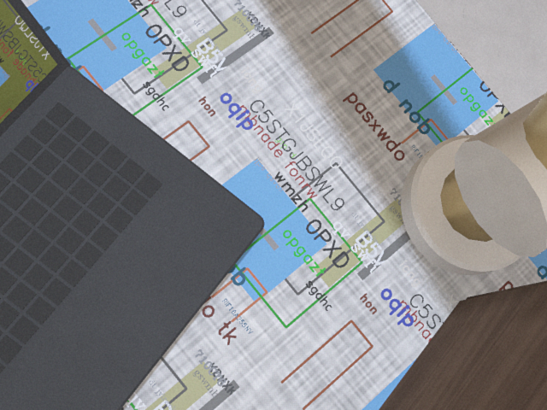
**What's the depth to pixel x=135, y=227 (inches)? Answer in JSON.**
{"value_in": 24.8}

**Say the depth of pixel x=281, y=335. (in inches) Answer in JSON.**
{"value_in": 25.3}

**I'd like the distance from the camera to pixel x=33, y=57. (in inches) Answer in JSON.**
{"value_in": 24.3}

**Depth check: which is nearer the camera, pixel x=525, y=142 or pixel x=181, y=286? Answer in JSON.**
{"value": "pixel x=525, y=142"}

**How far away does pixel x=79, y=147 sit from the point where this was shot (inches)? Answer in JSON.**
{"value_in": 25.0}

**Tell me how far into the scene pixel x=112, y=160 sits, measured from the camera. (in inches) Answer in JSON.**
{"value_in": 25.1}

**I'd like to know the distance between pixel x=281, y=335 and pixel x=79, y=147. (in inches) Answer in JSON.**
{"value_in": 9.2}

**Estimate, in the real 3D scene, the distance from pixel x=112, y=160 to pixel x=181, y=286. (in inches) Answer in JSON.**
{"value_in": 4.8}

